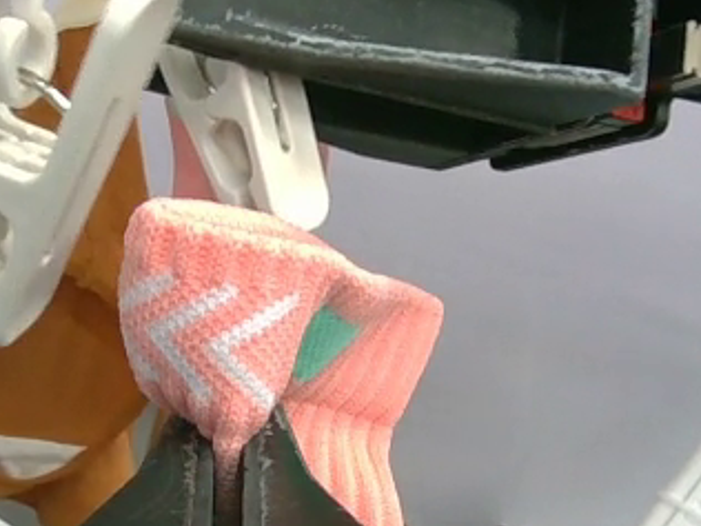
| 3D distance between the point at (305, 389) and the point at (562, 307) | 625 millimetres |
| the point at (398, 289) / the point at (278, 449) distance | 41 millimetres |
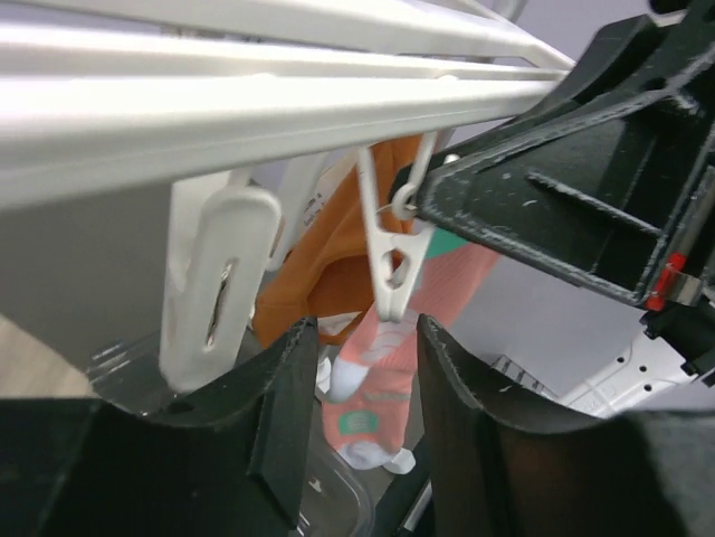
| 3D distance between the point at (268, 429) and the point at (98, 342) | 568 millimetres |
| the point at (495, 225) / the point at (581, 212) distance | 31 millimetres |
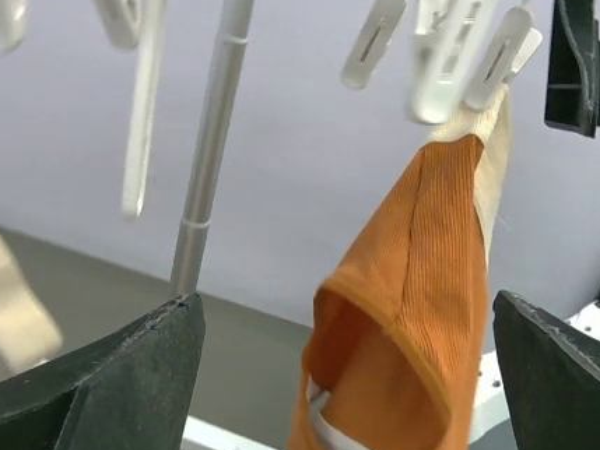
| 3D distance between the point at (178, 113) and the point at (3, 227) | 323 millimetres |
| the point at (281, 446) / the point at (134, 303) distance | 294 millimetres |
